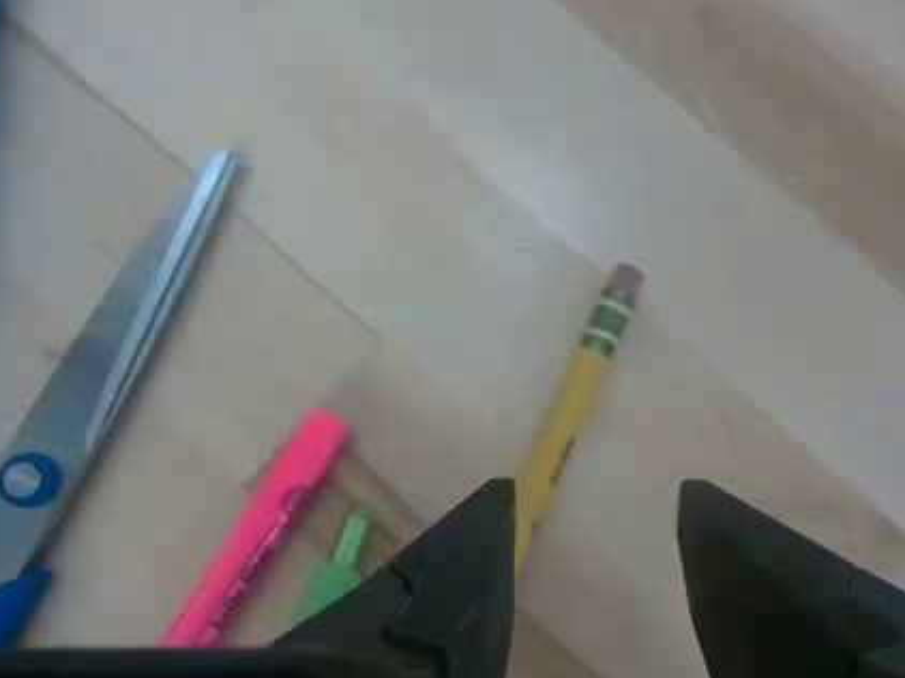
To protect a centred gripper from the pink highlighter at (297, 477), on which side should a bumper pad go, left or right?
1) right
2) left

2)

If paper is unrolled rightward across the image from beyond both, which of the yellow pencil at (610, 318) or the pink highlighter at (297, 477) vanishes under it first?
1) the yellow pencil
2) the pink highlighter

2)

